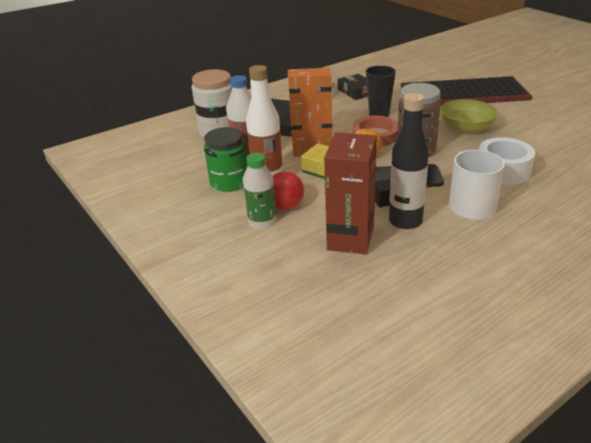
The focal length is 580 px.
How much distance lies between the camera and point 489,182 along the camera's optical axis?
0.968m

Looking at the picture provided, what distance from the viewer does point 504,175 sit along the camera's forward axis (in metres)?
1.087

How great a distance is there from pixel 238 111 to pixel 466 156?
0.431 meters

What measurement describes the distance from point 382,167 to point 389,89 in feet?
0.817

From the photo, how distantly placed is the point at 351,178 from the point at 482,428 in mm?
390

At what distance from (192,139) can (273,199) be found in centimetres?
39.3

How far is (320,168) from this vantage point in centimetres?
113.8

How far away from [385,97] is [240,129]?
380 mm

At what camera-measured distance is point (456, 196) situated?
101.2 cm

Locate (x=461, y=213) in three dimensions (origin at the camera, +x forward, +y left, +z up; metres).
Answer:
(1.017, -0.294, 0.015)

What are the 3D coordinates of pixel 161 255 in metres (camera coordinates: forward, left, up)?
(0.977, 0.220, -0.056)

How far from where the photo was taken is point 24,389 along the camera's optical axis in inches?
64.80

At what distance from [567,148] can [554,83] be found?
1.177 ft

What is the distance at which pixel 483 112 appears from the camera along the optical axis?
131.2 centimetres

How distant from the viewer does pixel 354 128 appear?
1.269 m

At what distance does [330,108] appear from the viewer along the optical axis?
1166 millimetres

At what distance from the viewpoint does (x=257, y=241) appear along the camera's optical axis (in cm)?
99.4

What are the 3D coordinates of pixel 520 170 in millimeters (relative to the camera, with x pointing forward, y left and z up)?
(1079, -425, 97)
